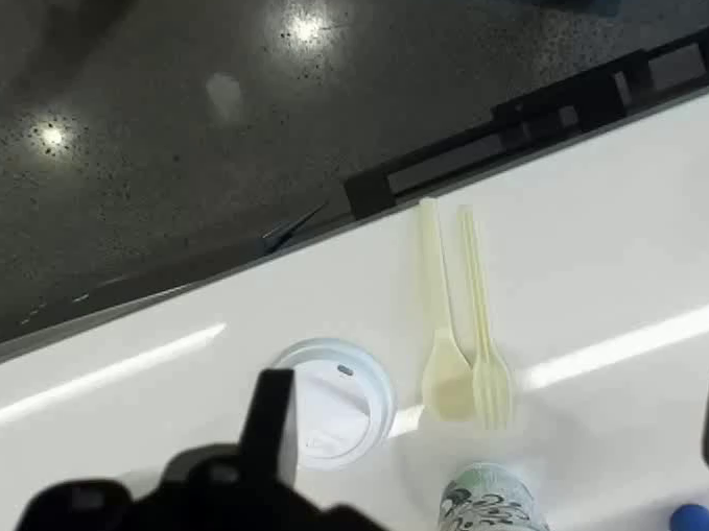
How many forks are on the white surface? There is one fork on the white surface.
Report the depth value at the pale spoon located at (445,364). approx. 49.9 cm
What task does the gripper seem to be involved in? It seems to be picking up or arranging disposable tableware on a table, though the exact goal isn't clear.
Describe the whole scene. A white tabletop seen from above holds a pale spoon and fork side by side, a white cup lid, and a patterned cup at the bottom edge. Part of a black gripper shows at the lower left, and a bit of something blue is at the lower right. Beyond the table is a dark, speckled, shiny floor reflecting lights.
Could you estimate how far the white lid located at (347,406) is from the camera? approx. 49.4 cm
